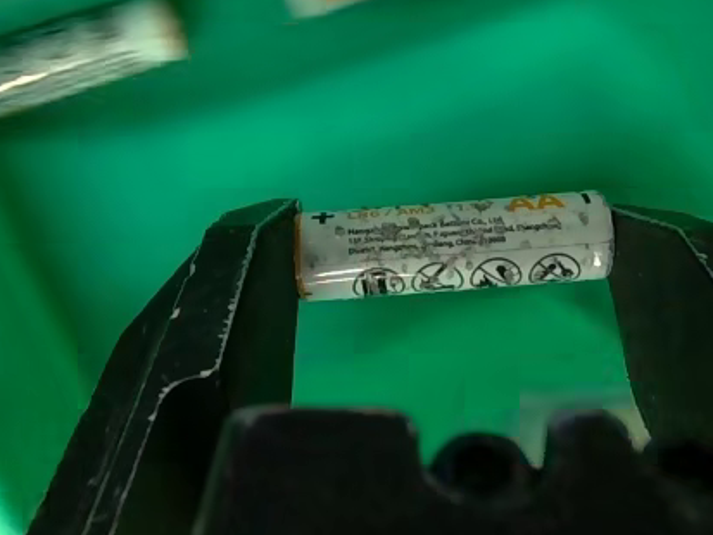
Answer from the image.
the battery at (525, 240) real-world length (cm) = 4.8
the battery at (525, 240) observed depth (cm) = 10.4
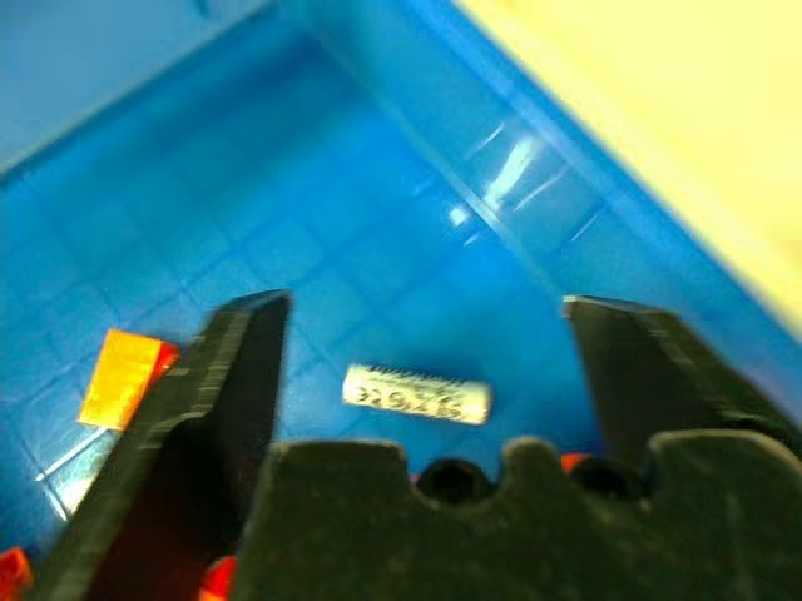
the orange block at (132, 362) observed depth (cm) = 16.1
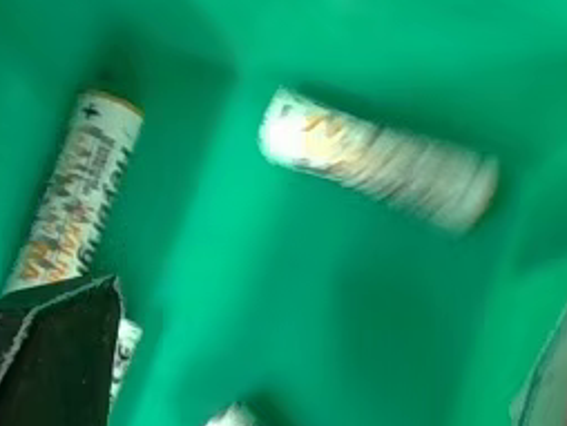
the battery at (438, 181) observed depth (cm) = 19.8
